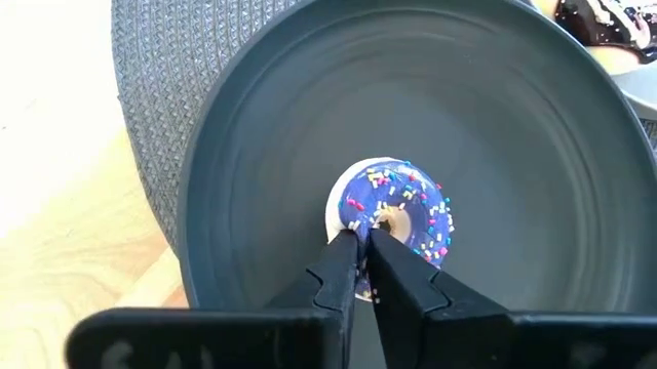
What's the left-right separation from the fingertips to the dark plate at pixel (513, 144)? right: 7.7 cm
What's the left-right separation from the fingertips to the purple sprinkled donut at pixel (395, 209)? right: 1.1 cm
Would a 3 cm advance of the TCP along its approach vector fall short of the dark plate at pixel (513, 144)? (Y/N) Y
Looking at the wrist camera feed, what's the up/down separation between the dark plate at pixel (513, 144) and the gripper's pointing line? up: 2.1 cm
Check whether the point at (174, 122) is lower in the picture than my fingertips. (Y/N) N
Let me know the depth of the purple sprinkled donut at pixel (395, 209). 10.9 cm
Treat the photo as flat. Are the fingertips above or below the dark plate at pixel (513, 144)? below
